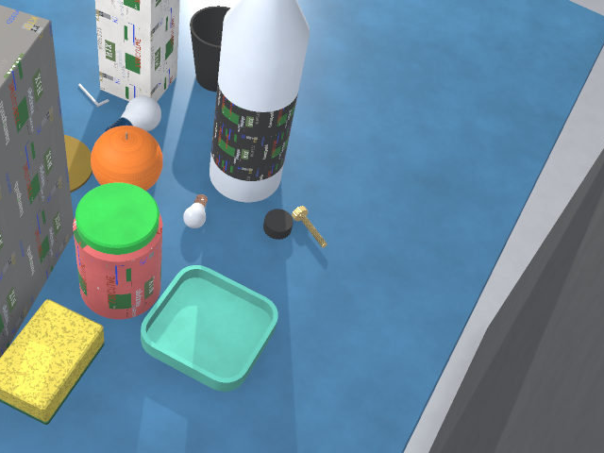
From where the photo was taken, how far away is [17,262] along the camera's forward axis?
0.809 meters

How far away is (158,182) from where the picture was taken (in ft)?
3.318

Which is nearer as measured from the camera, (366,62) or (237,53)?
(237,53)

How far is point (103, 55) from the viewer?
40.80 inches

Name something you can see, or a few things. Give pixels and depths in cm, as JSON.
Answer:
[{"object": "jar", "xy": [118, 250], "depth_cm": 79.4}, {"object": "cap", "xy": [277, 224], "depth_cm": 98.2}, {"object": "bulb", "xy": [195, 212], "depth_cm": 96.1}]

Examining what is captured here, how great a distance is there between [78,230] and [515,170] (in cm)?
58.8

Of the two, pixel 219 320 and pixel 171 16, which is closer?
pixel 219 320

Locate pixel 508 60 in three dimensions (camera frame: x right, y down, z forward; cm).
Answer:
(30.4, -24.4, 124.2)

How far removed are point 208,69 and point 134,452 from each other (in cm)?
49.7

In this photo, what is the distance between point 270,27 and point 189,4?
43.5 cm

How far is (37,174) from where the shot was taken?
788 mm

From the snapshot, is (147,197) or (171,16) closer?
(147,197)

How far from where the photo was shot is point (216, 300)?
0.923 metres

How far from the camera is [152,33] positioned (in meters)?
0.982

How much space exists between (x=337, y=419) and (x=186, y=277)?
0.739ft

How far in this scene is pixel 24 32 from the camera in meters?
0.698

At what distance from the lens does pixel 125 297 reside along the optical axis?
85.6 centimetres

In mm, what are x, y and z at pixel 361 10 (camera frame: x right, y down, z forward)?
(89, -322, 1260)
